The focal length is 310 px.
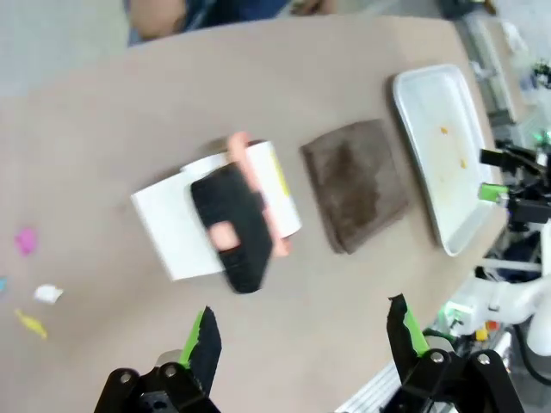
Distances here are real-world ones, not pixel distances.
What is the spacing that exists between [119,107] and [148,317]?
9.05 inches

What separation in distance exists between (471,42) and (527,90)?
1.498 m

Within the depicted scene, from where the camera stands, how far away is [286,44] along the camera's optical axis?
384mm

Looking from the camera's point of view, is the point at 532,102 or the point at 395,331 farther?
the point at 532,102

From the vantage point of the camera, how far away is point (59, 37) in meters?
0.830

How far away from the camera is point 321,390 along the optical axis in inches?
17.17

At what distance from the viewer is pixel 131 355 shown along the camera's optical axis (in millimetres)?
299

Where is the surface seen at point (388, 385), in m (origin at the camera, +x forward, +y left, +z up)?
(0.737, -0.292, -0.442)

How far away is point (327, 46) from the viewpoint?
42.1 cm

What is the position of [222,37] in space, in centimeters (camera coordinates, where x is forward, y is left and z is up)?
(33.8, 7.4, 23.4)

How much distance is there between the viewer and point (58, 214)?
25.9cm

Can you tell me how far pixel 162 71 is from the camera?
0.305 metres

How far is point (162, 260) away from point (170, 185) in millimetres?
90

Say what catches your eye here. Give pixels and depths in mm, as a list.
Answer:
- roller (237,219): 205 mm
- scraps (47,294): 253 mm

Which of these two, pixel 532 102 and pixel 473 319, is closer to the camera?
pixel 473 319

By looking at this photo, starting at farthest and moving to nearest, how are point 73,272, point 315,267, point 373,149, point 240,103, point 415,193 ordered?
point 415,193, point 373,149, point 315,267, point 240,103, point 73,272

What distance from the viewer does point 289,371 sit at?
40.5cm

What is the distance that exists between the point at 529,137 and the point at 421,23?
5.181 feet
